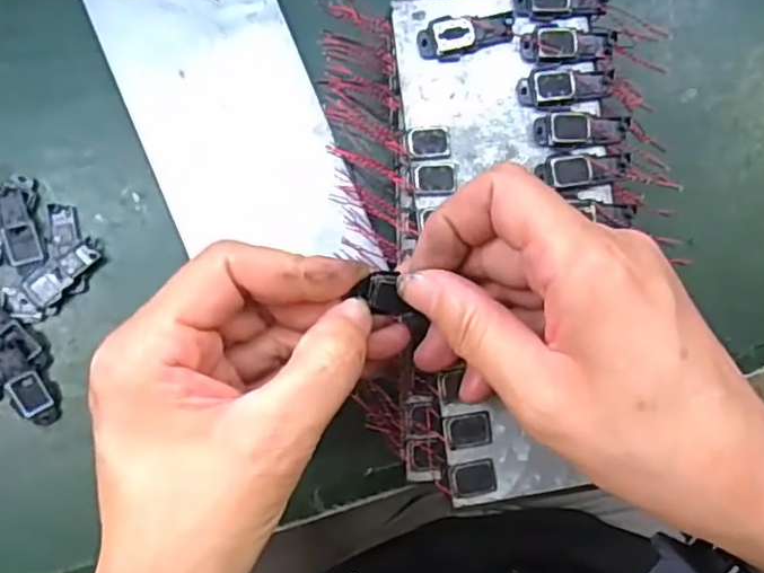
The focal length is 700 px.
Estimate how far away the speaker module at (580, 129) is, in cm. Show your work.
Endpoints: (532, 129), (627, 129)
True size ≈ 3.9 cm
Apparent size = 627 - 532 = 95 px
Distance = focal length × true size / apparent size = 700 × 3.9 / 95 = 28.7 cm
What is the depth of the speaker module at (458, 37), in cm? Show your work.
Endpoints: (416, 42), (512, 29)
True size ≈ 3.9 cm
Apparent size = √((512 - 416)² + (42 - 29)²) = 97 px
Distance = focal length × true size / apparent size = 700 × 3.9 / 97 = 28.1 cm
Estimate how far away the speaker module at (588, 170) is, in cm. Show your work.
Endpoints: (535, 173), (629, 164)
True size ≈ 3.8 cm
Apparent size = √((629 - 535)² + (173 - 164)²) = 94 px
Distance = focal length × true size / apparent size = 700 × 3.8 / 94 = 28.3 cm
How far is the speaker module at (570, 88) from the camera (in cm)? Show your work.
Endpoints: (515, 90), (613, 81)
True size ≈ 4.0 cm
Apparent size = √((613 - 515)² + (90 - 81)²) = 98 px
Distance = focal length × true size / apparent size = 700 × 4.0 / 98 = 28.6 cm
